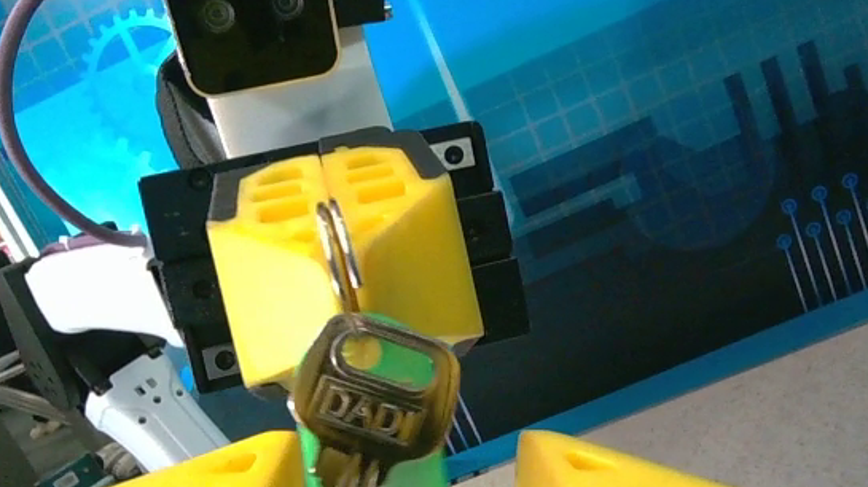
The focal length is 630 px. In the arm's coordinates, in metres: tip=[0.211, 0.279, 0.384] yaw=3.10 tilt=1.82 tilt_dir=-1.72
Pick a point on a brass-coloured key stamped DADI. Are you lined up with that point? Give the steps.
Brass-coloured key stamped DADI: pixel (373, 392)
Where the gripper would land if it went straight down: (408, 462)
Error right in the image ≈ 0.001 m
Error up in the image ≈ -0.007 m, after correcting for the viewing angle (in raw pixels, the point is above the landing spot)
Image right, in the arm's axes = (cos(yaw), sin(yaw)) = (cos(3.10), sin(3.10)) = (-0.999, 0.042)
Image up, in the arm's axes = (-sin(yaw), cos(yaw)) = (-0.042, -0.999)
Move = error right * image right + error up * image up = 0.001 * (-0.999, 0.042) + (-0.007) * (-0.042, -0.999) = (-0.001, 0.007) m
Target = tip + move = (0.211, 0.279) + (-0.001, 0.007) = (0.210, 0.286) m
Length of the move = sqrt((-0.001)^2 + 0.007^2) = 0.007 m
Lined up (within 0.02 m)? 0.007 < 0.02, so yes
